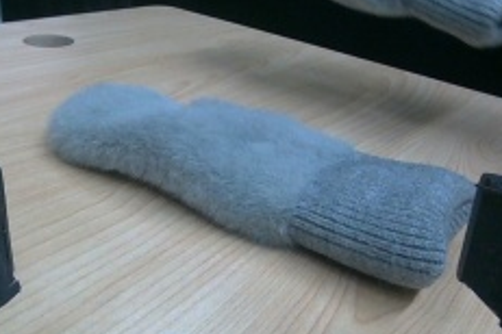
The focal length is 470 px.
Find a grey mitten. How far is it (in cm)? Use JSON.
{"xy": [272, 178], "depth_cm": 21.4}
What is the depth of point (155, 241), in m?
0.21
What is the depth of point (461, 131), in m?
0.36
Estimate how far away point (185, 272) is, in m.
0.19
